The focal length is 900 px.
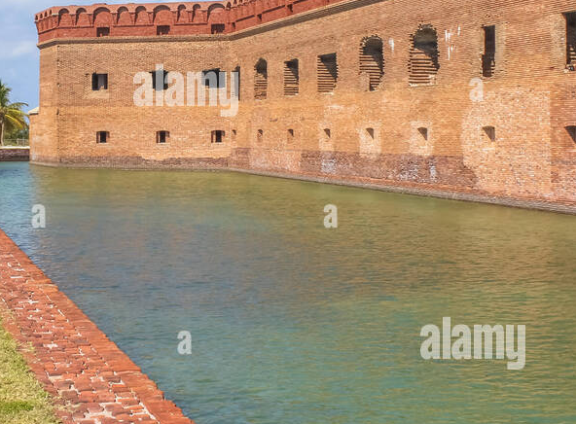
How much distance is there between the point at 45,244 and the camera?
11.8 meters

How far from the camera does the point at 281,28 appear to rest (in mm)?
29634

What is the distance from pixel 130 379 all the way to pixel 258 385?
922 millimetres

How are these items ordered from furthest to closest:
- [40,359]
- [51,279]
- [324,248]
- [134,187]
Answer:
1. [134,187]
2. [324,248]
3. [51,279]
4. [40,359]

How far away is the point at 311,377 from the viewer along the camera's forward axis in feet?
19.4

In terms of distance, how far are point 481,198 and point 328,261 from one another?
9.40 meters

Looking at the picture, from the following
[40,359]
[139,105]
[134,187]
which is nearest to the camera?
[40,359]

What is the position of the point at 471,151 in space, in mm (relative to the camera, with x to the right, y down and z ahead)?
(3992, -1362, 20216)

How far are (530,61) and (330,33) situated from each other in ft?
30.3

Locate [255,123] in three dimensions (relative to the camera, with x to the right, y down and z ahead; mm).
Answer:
(-1178, -3164, 32079)

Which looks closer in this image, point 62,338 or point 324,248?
point 62,338

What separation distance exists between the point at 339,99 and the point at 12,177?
10852mm

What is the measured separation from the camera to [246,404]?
5330mm

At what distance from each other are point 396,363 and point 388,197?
47.6 feet

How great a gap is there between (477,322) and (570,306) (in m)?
1.28

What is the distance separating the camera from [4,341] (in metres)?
5.84

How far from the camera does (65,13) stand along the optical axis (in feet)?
114

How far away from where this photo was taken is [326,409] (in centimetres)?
525

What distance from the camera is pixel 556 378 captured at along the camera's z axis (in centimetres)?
606

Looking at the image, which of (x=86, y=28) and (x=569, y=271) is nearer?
(x=569, y=271)

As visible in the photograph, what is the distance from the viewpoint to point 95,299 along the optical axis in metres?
8.27

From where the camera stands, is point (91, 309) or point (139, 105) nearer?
point (91, 309)

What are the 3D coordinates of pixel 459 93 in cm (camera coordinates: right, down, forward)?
(383, -268, 2056)
